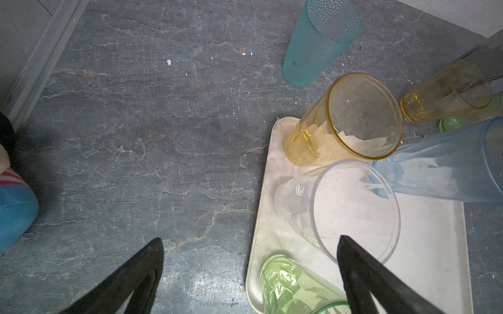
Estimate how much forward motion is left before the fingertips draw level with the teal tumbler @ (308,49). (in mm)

213

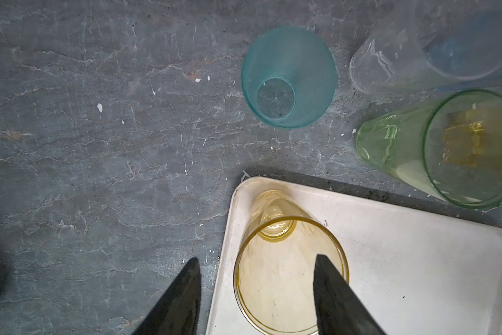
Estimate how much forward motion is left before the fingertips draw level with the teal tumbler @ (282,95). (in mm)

236

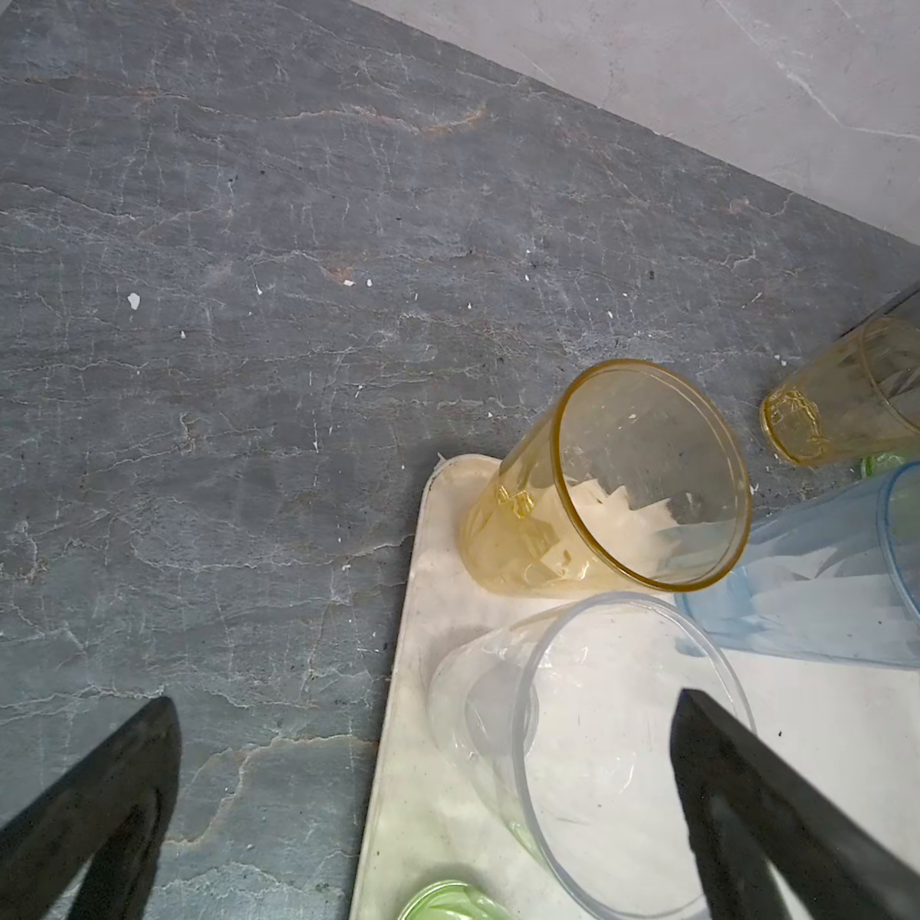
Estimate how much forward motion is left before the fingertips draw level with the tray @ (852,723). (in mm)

159

